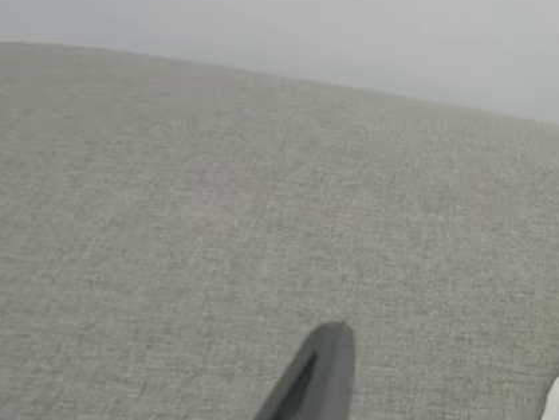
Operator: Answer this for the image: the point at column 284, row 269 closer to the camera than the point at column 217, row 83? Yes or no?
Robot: Yes.
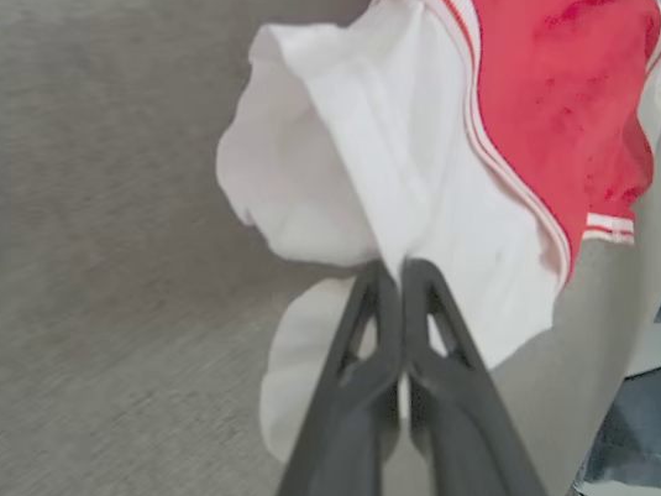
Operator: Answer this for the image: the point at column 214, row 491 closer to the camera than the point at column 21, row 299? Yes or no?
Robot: No.
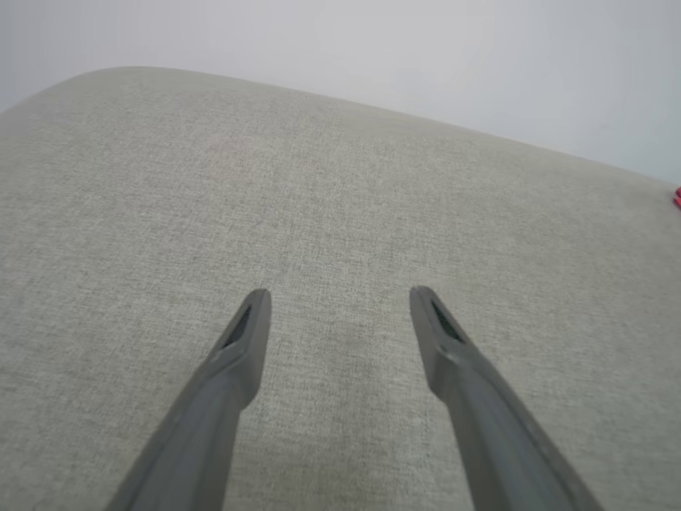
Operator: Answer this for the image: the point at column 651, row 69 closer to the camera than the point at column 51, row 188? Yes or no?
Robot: No.
